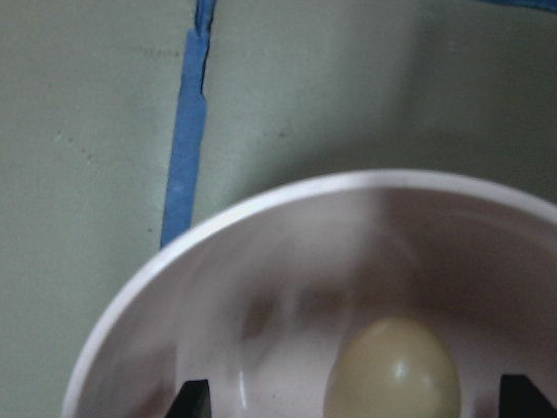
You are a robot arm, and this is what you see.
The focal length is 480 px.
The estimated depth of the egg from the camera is six inches.
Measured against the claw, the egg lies right.
